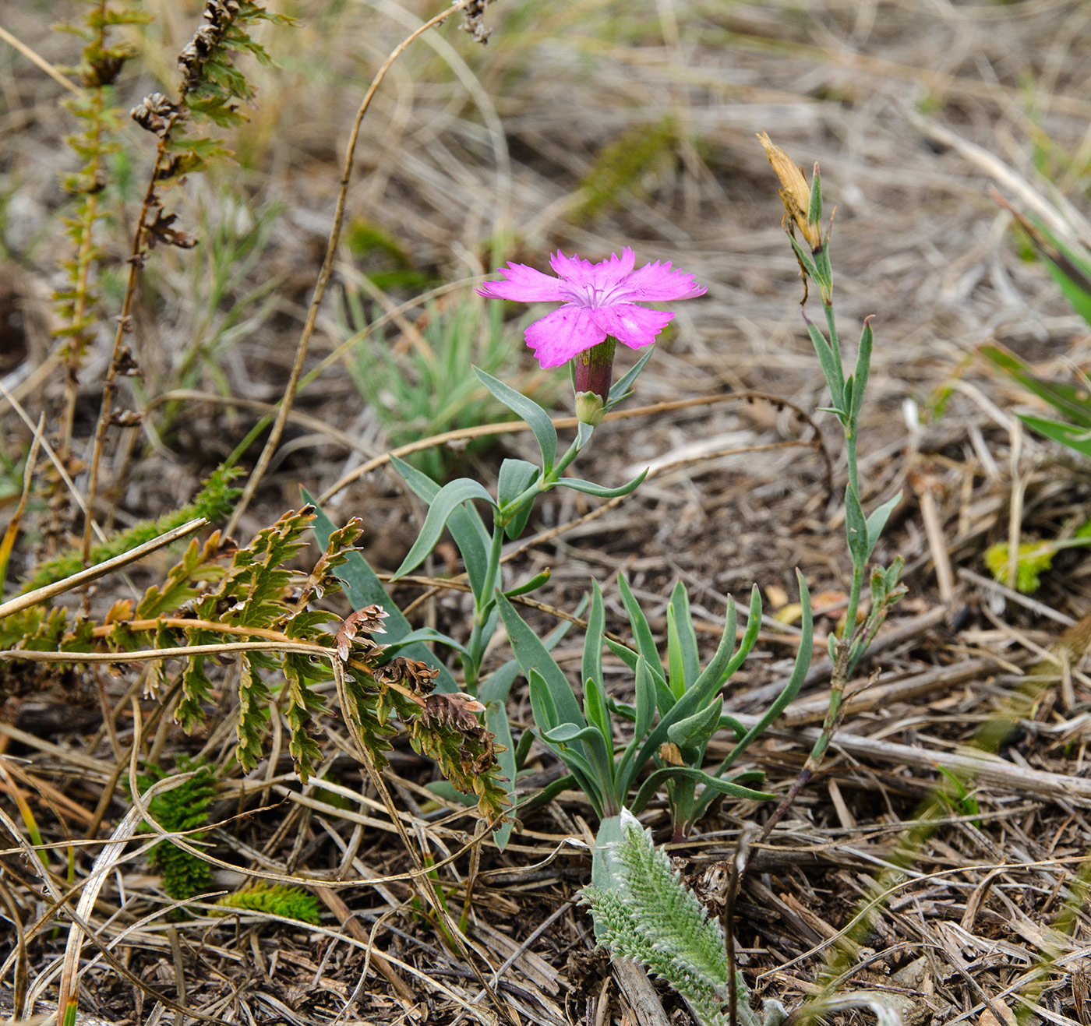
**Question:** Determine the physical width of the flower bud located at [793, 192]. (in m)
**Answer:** around 0.005 meters

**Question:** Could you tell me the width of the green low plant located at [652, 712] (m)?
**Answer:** around 0.046 meters

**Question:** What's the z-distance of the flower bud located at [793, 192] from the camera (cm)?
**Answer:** around 21.7 centimeters

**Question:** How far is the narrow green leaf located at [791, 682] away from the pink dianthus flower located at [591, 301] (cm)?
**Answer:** around 7.5 centimeters

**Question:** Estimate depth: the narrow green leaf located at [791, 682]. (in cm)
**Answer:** around 23.7 centimeters

